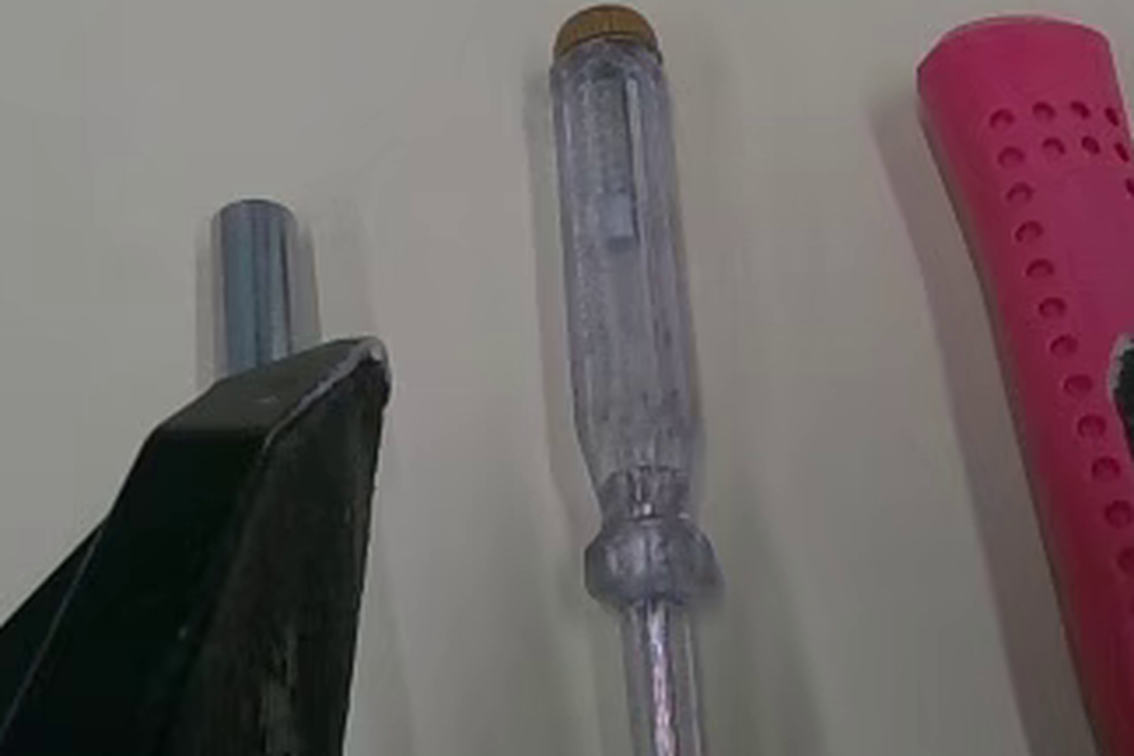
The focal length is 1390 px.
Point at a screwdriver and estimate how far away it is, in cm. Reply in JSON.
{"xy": [652, 565], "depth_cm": 13.6}
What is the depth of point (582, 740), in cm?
13.3
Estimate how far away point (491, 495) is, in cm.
14.5
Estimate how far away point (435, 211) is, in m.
0.164
